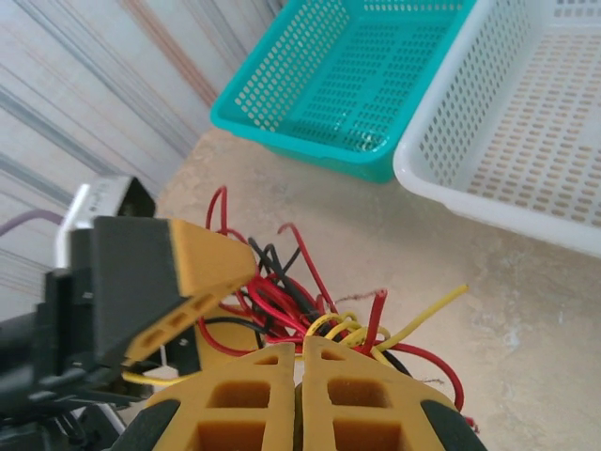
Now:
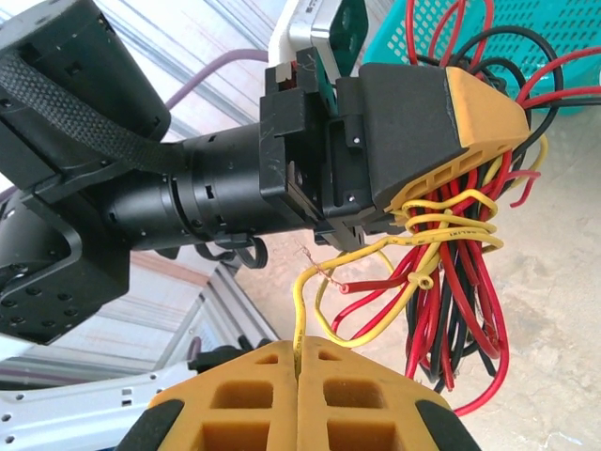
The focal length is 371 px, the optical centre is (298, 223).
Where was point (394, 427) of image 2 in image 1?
on the gripper
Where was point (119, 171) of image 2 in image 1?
moved
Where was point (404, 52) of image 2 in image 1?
[250, 109]
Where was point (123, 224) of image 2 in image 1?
moved
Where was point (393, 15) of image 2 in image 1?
[241, 75]
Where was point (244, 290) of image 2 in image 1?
hidden
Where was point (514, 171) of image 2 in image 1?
moved
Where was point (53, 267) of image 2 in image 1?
moved
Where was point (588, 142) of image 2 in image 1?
[393, 208]
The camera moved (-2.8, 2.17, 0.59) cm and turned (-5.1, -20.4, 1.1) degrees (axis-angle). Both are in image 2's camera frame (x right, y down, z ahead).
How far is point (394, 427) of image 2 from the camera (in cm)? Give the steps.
Same point in image 1: it moves with the camera, so can't triangulate
Estimated depth ≈ 5.9 cm
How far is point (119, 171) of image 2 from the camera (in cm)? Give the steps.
Same point in image 1: it moved, so can't triangulate
Estimated depth ≈ 15.7 cm
